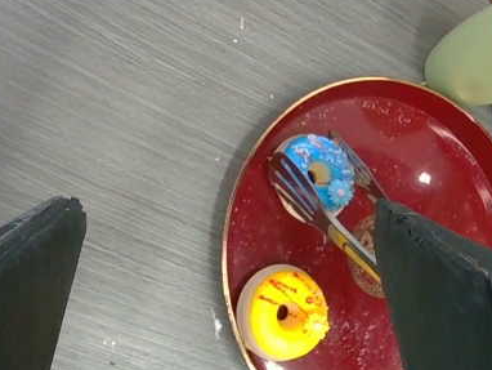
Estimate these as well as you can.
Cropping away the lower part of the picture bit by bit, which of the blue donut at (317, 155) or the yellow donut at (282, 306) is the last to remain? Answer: the blue donut
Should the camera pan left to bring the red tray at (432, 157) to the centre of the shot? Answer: no
